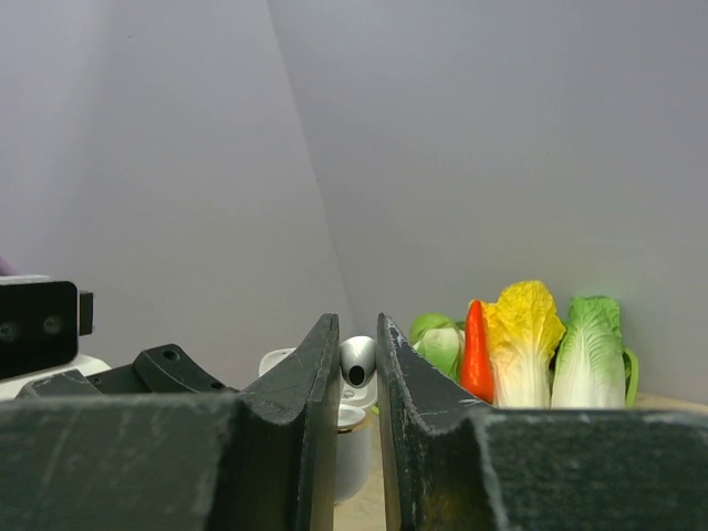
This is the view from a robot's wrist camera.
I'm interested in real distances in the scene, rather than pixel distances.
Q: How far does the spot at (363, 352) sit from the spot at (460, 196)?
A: 654 mm
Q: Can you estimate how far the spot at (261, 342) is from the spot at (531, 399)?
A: 530 mm
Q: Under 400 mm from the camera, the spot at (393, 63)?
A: no
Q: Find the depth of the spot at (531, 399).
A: 527 mm
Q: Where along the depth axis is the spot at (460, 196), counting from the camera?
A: 740 mm
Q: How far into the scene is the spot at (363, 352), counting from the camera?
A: 126 mm
